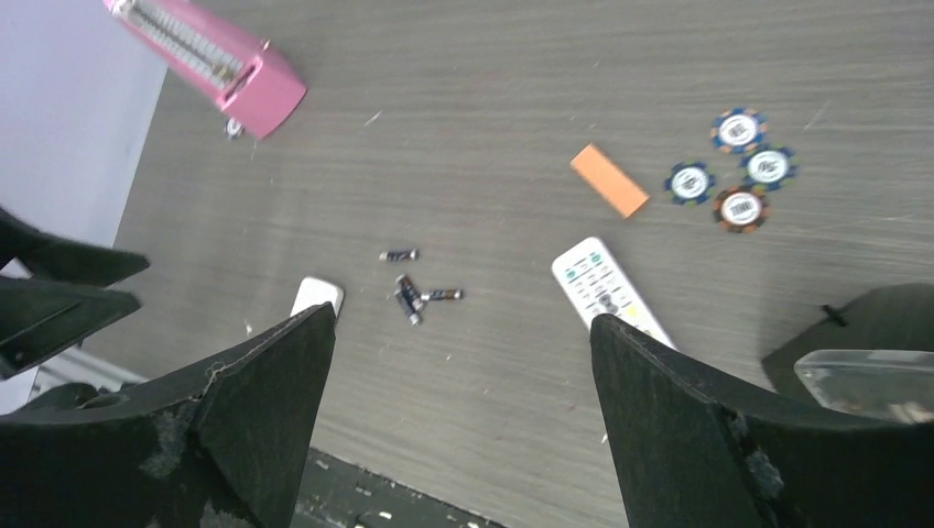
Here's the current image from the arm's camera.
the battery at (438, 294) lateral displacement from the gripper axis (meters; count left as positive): 0.028
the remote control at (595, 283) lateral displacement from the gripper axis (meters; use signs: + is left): -0.108
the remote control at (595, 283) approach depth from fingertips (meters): 0.161
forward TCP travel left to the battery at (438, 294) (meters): 0.196
